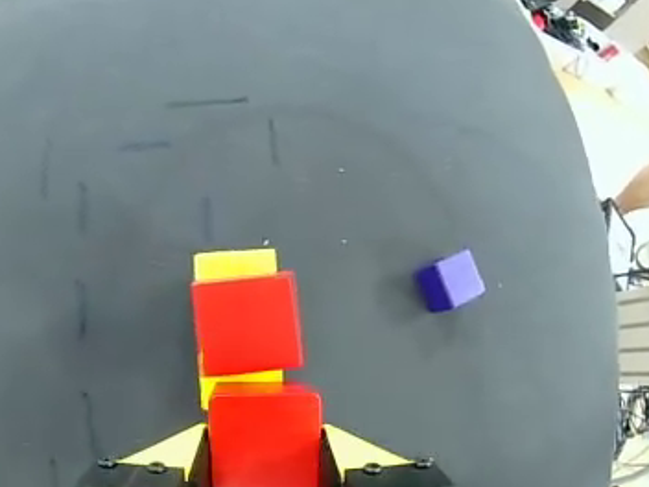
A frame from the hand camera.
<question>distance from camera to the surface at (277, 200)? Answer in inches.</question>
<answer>9.8 in</answer>
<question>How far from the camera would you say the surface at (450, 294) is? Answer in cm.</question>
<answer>22.9 cm</answer>
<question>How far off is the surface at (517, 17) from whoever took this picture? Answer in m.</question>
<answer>0.394 m</answer>
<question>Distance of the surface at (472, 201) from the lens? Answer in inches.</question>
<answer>11.4 in</answer>
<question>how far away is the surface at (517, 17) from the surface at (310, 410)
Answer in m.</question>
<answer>0.518 m</answer>
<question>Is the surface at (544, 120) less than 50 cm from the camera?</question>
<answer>Yes</answer>
